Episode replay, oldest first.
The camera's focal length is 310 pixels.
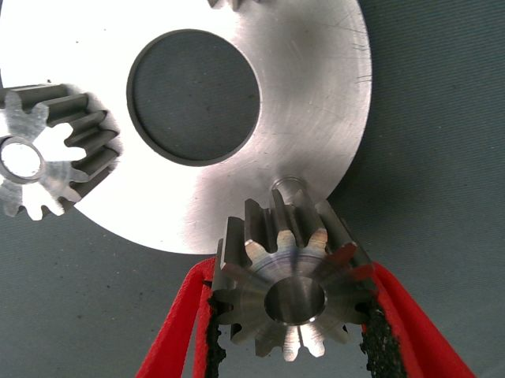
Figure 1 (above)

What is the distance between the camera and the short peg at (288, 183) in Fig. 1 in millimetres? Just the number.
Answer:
125
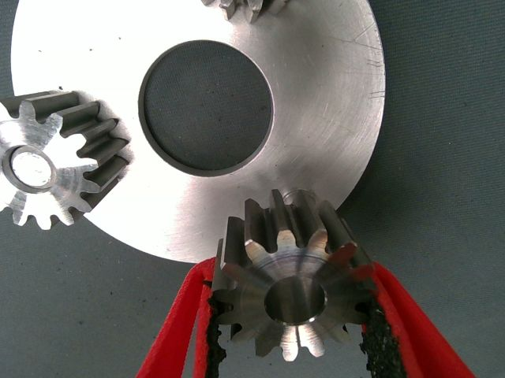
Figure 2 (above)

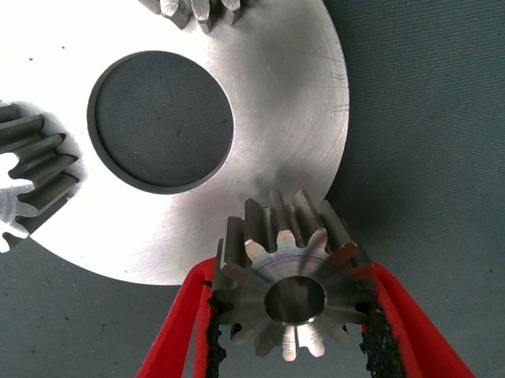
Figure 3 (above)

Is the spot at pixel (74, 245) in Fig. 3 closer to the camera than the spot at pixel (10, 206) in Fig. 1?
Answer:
no
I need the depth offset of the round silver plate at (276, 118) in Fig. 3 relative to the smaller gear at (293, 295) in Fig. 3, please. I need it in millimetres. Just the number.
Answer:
32
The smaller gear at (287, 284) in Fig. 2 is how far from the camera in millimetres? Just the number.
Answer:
79
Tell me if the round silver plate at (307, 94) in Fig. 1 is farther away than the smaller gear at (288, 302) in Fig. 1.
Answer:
yes
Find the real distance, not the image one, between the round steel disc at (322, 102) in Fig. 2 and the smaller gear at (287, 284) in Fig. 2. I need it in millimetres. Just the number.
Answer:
72
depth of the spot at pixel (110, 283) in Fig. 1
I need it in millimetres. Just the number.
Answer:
154
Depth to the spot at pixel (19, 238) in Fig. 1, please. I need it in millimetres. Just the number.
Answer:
141
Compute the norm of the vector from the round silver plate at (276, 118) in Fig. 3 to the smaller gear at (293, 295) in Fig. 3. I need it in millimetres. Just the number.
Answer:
63
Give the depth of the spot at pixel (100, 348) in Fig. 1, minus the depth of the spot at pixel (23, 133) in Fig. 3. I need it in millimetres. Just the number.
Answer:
78
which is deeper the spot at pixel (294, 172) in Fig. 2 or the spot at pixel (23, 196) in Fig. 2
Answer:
spot at pixel (294, 172) in Fig. 2
